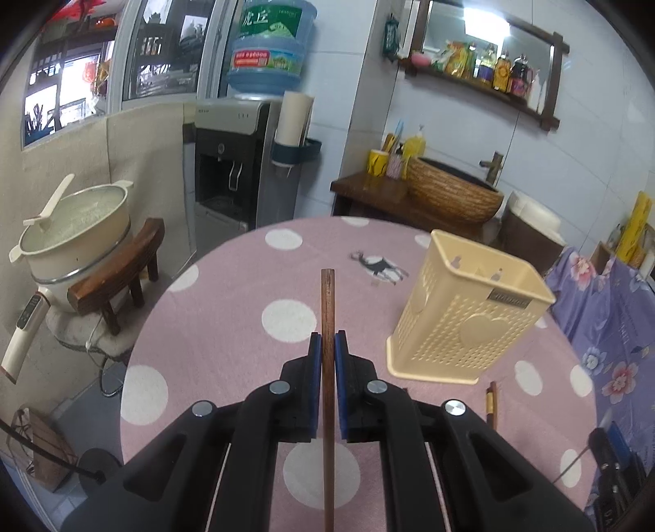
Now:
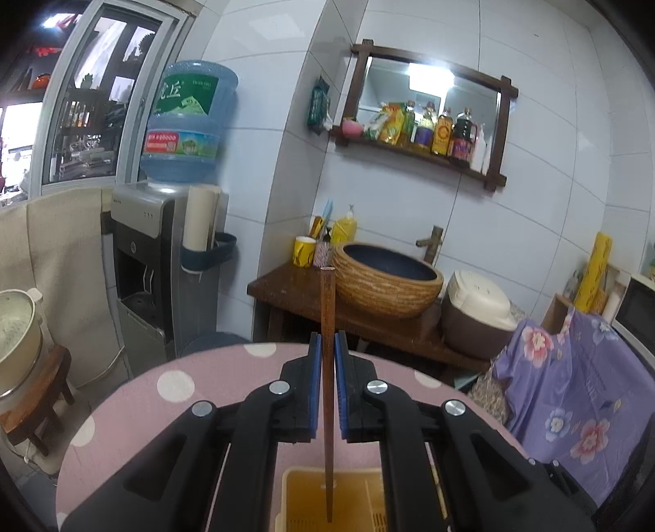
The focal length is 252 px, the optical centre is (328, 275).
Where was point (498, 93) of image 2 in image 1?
[551, 46]
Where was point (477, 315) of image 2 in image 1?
[533, 223]
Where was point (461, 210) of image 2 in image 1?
[519, 142]
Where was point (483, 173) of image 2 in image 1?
[539, 112]
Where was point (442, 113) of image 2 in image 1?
[501, 55]
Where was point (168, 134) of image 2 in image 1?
[258, 52]
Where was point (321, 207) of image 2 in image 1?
[393, 126]
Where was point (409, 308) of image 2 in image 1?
[475, 211]
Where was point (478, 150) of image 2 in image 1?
[534, 91]
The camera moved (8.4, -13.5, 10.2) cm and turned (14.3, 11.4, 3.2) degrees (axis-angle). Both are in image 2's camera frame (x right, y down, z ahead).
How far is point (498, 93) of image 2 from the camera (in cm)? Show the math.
Match in image 1: (551, 46)
Lens distortion: too large to triangulate
Depth by eye: about 70.5 cm
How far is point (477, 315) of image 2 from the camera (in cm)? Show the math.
Match in image 1: (533, 223)
Lens distortion: too large to triangulate
Depth by eye: about 56.6 cm
